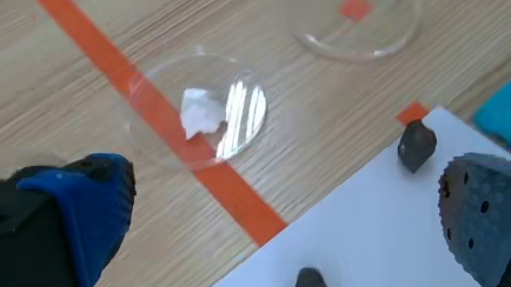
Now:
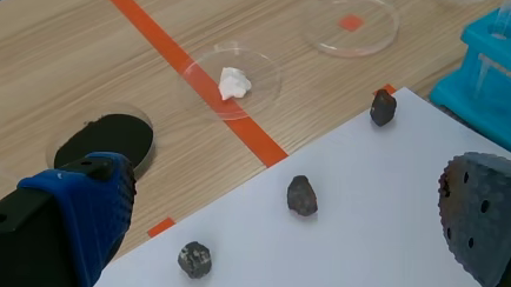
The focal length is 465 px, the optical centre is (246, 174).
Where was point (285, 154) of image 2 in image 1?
[283, 223]
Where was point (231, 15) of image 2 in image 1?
[190, 2]
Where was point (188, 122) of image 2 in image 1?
[141, 176]
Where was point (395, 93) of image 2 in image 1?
[427, 117]
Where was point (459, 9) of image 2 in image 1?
out of view
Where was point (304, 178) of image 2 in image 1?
[316, 274]
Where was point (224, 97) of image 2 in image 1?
[188, 133]
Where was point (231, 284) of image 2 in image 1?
out of view
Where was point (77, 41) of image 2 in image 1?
out of view
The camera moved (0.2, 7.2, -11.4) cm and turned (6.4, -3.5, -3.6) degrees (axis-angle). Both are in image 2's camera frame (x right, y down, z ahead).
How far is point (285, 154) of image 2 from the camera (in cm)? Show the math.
In image 1: (283, 223)
Lens distortion: small
With the camera's turn undone = (283, 223) rotated by (-6.4, 3.5, 3.6) degrees = (308, 280)
Disparity in y = 280 − 154 = 126 px
Pixels from centre = 280 − 174 = 106 px
Depth = (focal length × move down − pixels from centre × move ahead) ÷ disparity = (465 × 7.2 − 106 × (-11.4)) ÷ 126 = (3348 − (-1208.4)) ÷ 126 = 4556.4 ÷ 126 = 36.2 cm
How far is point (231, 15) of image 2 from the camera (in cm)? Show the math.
In image 1: (190, 2)
Lens distortion: small
With the camera's turn undone = (190, 2) rotated by (-6.4, 3.5, 3.6) degrees = (229, 57)
Disparity in y = 57 − 15 = 42 px
Pixels from centre = 57 − 174 = -117 px
Depth = (focal length × move down − pixels from centre × move ahead) ÷ disparity = (465 × 7.2 − (-117) × (-11.4)) ÷ 42 = (3348 − 1333.8) ÷ 42 = 2014.2 ÷ 42 = 48.0 cm
